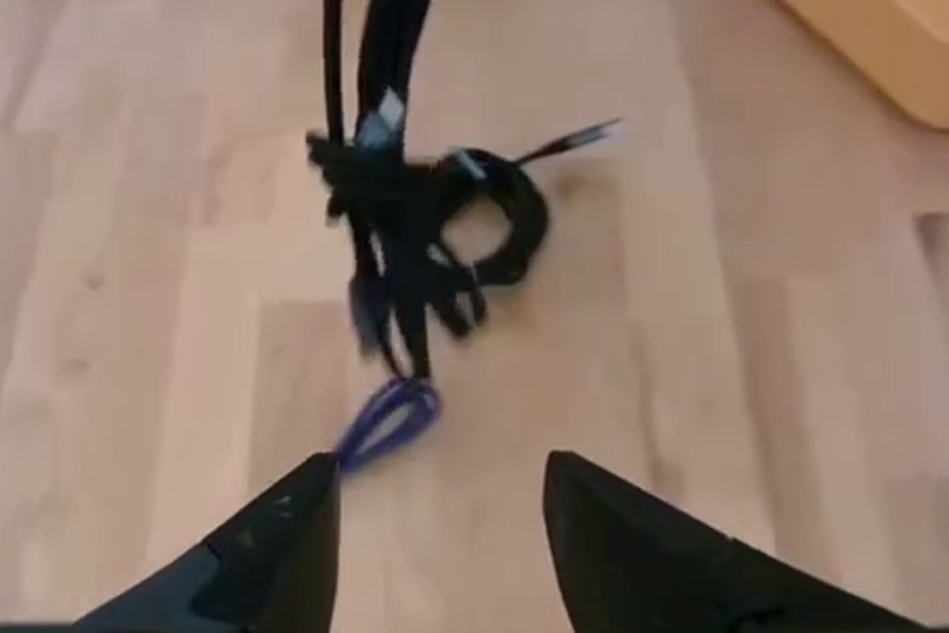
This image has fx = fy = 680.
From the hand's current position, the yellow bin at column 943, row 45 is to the right.
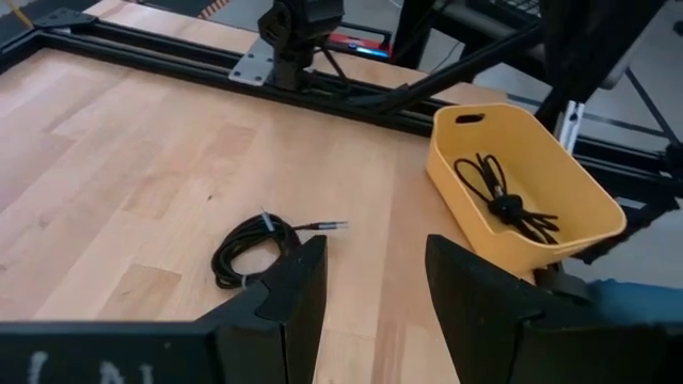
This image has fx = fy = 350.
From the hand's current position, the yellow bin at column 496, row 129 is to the right.
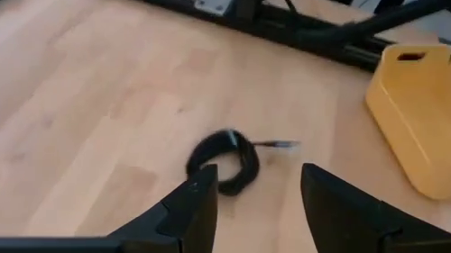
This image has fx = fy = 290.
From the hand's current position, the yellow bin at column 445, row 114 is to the right.
